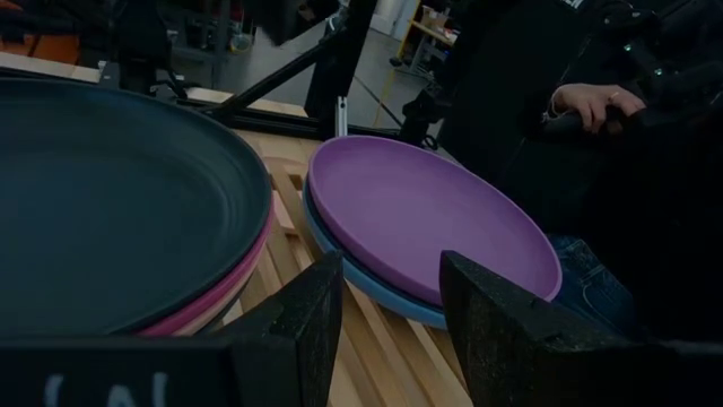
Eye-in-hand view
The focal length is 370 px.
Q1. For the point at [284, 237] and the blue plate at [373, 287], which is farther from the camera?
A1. The point at [284, 237]

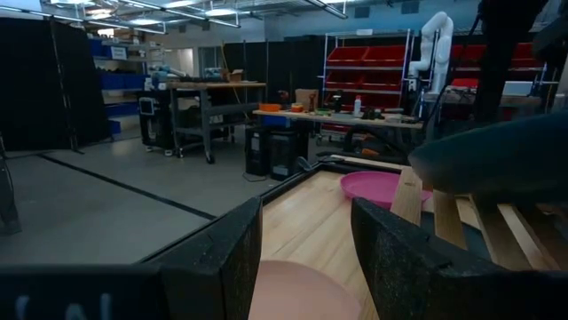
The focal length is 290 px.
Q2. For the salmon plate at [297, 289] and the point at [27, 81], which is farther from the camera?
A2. The point at [27, 81]

